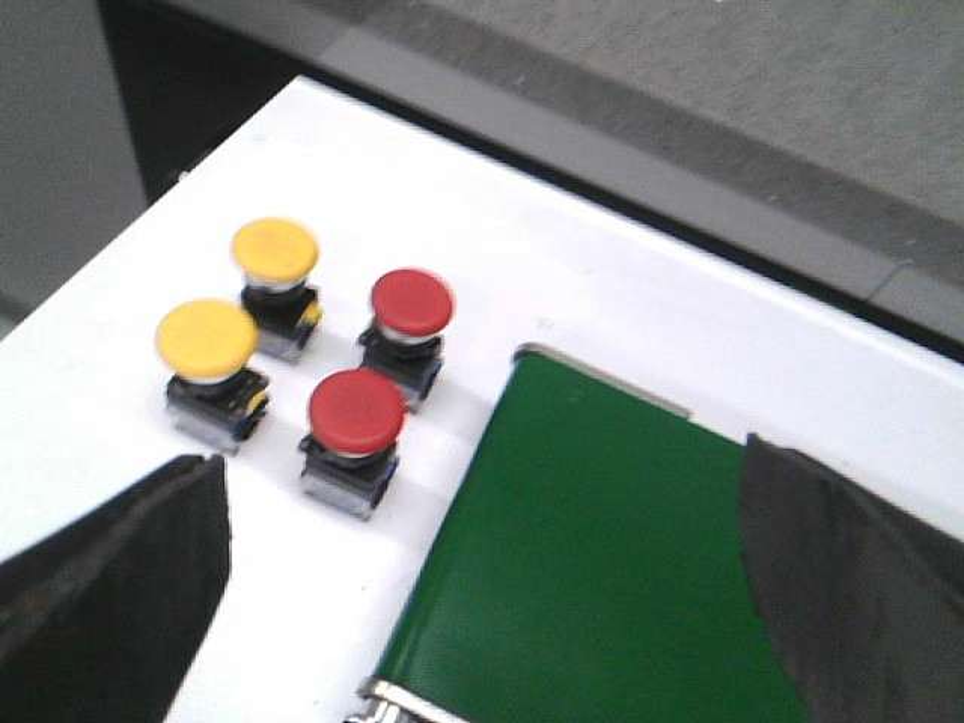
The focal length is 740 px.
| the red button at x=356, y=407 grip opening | 4 centimeters |
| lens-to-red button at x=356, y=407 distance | 29 centimeters |
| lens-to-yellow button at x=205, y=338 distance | 29 centimeters |
